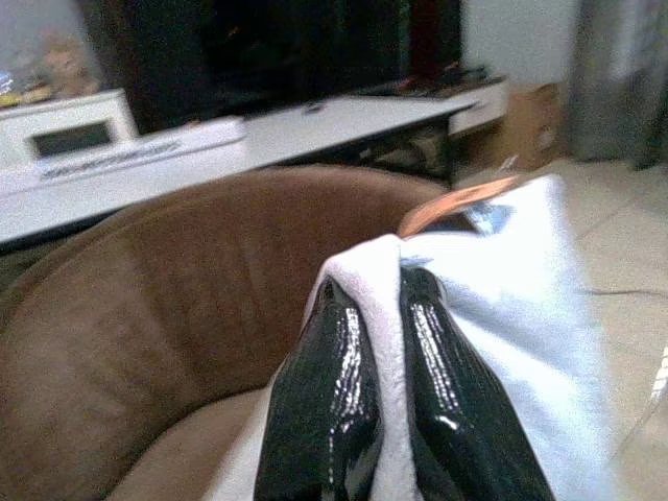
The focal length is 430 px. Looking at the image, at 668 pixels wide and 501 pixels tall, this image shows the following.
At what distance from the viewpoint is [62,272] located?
25.96 inches

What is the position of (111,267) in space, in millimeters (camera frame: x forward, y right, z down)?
(690, -364, 26)

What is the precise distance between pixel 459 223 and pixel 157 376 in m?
0.686

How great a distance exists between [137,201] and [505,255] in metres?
0.786

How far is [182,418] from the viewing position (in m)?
0.746

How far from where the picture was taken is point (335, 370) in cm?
6.5

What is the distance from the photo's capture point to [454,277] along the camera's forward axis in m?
0.110

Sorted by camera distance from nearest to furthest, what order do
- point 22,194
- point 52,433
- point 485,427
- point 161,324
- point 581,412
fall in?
1. point 485,427
2. point 581,412
3. point 52,433
4. point 161,324
5. point 22,194

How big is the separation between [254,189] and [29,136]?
3.024 ft

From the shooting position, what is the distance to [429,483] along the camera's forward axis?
2.40 inches

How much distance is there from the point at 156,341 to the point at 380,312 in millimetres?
714

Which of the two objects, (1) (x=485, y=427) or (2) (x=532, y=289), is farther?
(2) (x=532, y=289)

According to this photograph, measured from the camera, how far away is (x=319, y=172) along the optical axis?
2.654ft

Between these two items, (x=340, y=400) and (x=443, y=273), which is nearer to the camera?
(x=340, y=400)

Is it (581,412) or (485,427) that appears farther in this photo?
(581,412)

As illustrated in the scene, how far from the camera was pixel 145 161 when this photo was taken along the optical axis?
1127mm

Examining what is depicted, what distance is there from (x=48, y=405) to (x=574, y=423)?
676 millimetres

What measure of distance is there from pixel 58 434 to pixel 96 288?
0.689ft

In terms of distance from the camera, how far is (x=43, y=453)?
56.4 cm

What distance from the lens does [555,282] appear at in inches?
5.10

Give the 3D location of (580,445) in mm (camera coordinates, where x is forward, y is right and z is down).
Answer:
(100, 58, 46)

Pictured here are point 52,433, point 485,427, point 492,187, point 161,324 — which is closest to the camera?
point 485,427

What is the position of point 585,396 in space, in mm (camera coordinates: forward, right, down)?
(111, 65, 38)
